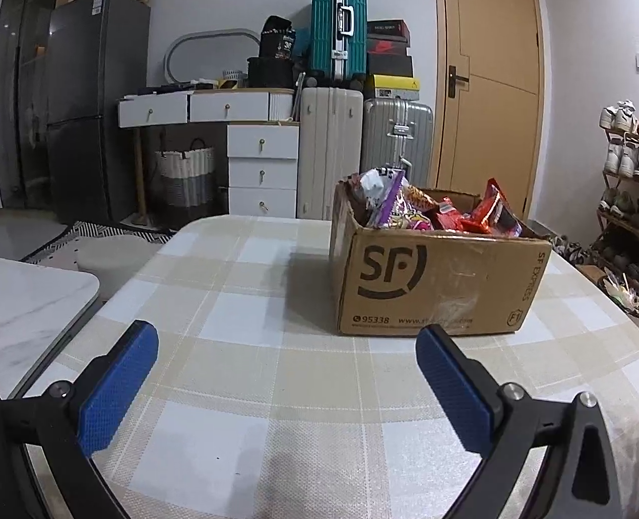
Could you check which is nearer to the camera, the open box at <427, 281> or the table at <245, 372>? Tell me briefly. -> The table, it seems.
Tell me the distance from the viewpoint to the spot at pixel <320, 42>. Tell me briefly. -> I'd say 1.23 m.
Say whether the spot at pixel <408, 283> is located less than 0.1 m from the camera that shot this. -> No
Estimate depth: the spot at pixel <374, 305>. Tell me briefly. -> 0.26 m.
